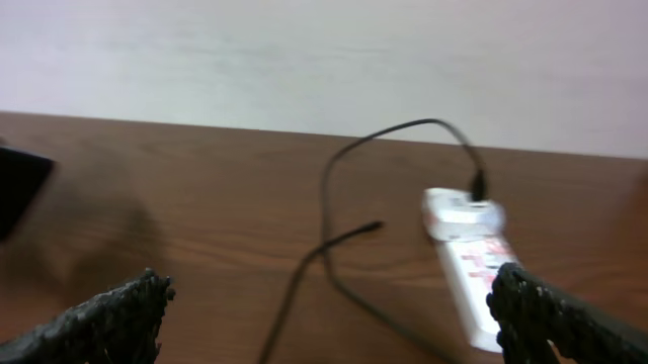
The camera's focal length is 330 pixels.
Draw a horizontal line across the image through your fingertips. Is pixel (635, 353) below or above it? below
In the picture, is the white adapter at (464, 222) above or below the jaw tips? above
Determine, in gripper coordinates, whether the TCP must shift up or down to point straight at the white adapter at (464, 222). down
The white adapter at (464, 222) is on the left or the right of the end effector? right
